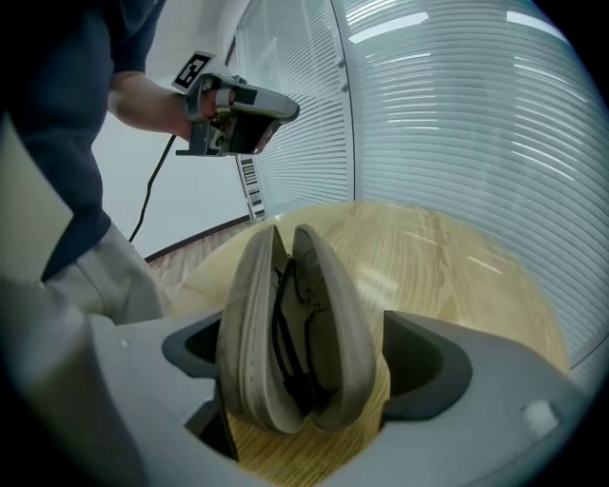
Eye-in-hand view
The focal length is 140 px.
How far does the point at <324, 178> sit from the point at <309, 216>? I need it in m.
0.354 meters

distance from camera to the point at <309, 216>? I need it in m.
0.403 meters

Determine whether the point at <224, 213> is located at a distance greater than 1 meter from the camera. (Y/N)
Y

Is distance camera to the point at <324, 178> smaller than 0.3 meters? (Y/N)
N

closest to cam between the point at <192, 251> and the point at <363, 161>?
the point at <363, 161>

quick q: the point at <333, 108> farther from cam than the point at <183, 188>? (Y/N)
N

Can you measure the point at <192, 251> to the point at <224, 213>? I need it in m.
0.851 meters

